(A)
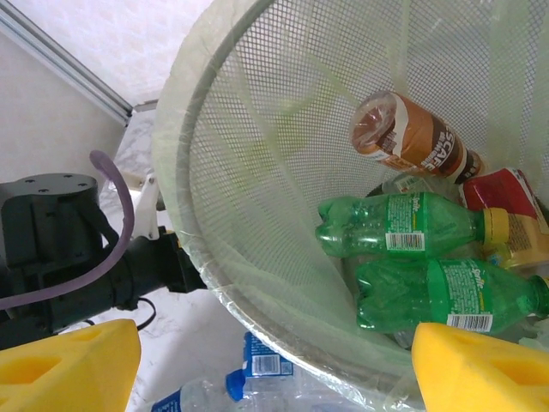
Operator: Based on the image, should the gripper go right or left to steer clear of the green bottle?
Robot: Left.
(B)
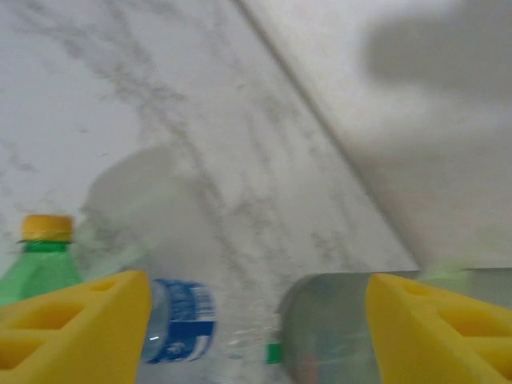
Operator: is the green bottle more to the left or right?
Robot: Left.
